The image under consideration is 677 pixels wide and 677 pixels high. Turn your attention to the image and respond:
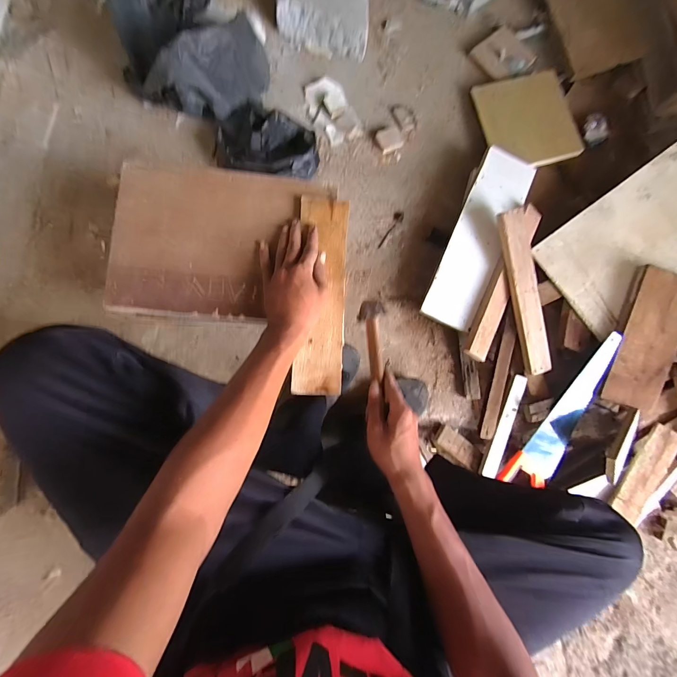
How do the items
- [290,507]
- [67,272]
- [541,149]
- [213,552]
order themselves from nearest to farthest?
[213,552]
[290,507]
[67,272]
[541,149]

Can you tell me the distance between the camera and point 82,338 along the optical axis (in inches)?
13.75

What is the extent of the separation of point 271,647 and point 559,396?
68.9 centimetres

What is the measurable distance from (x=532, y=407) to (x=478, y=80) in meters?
0.770

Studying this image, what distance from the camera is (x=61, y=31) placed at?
723 millimetres

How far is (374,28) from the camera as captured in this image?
0.811 meters

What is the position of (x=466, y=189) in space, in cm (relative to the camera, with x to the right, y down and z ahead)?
(28.2, -32.7, 74.9)

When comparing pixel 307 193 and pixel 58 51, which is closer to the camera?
pixel 307 193

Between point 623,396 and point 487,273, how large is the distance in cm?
37.7

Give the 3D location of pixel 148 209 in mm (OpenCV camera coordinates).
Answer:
(-278, -189, 500)

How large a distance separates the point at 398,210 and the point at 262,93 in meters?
0.384

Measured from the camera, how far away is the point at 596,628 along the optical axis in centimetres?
76.2

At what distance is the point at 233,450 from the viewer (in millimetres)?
329

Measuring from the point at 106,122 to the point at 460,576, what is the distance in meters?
1.014

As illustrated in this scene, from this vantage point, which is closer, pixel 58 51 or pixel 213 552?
pixel 213 552

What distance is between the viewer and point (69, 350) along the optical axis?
1.110 feet

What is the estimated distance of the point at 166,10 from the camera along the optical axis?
638mm

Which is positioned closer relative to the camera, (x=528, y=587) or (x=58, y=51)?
(x=528, y=587)

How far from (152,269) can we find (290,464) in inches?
15.39

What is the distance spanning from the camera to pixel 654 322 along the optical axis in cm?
69.6

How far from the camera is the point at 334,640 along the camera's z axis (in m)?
0.307

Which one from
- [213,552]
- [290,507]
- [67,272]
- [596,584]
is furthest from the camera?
[67,272]

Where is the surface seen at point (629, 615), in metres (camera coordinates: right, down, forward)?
(0.651, 0.620, 0.765)
